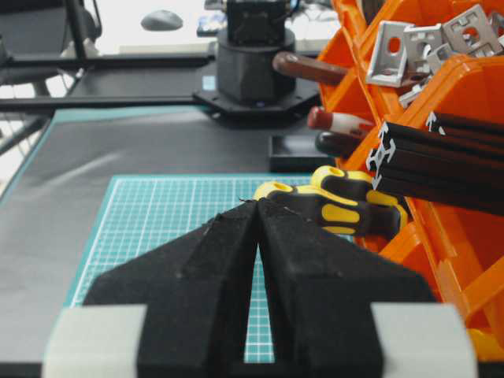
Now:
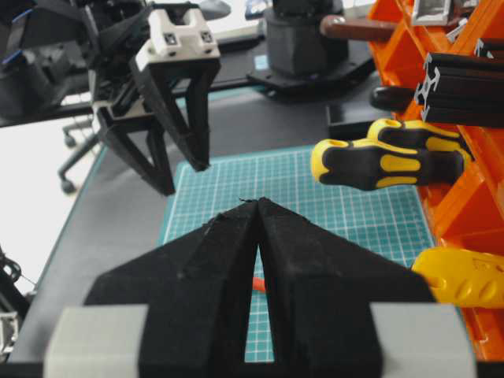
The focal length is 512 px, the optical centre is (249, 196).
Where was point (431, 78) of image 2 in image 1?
[385, 148]
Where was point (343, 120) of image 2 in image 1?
[285, 152]
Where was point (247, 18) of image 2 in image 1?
[198, 34]
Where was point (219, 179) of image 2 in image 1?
[153, 198]
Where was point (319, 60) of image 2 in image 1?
[266, 89]
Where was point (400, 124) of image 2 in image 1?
[343, 174]
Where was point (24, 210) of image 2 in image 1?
out of view
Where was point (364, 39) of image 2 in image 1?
[313, 80]
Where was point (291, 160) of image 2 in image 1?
[229, 186]
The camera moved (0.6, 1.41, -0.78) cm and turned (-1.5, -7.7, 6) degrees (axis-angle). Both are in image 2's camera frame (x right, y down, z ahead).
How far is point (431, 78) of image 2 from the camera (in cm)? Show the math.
Same point in image 1: (385, 148)
Lens distortion: small
Without the rotation = (385, 148) rotated by (1.5, 7.7, -6) degrees = (455, 114)
Shift in y = 114 - 78 = 36 px
Pixels from centre = 114 - 196 = -82 px
Depth = (focal length × move down - pixels from centre × move ahead) / shift = (512 × 1.41 - (-82) × (-0.78)) / 36 = (721.92 - 63.96) / 36 = 657.96 / 36 = 18.3 cm
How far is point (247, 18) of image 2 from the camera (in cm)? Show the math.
Same point in image 1: (198, 34)
Lens distortion: small
Without the rotation = (198, 34) rotated by (1.5, 7.7, -6) degrees = (249, 23)
Shift in y = 23 - 18 = 5 px, too small to triangulate
Estimated depth ≈ 106.4 cm
